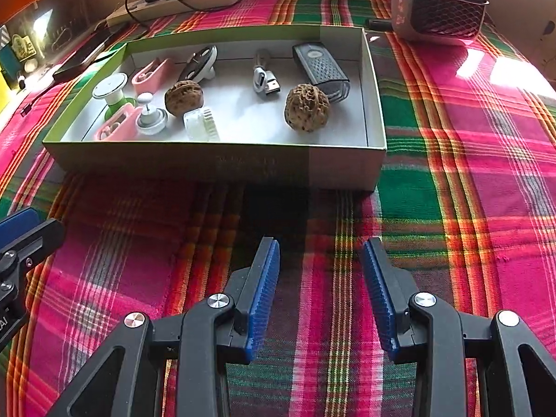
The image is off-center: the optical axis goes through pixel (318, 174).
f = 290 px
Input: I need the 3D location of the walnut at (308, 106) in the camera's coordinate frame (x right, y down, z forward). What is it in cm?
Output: (-0.6, -4.1, 17.1)
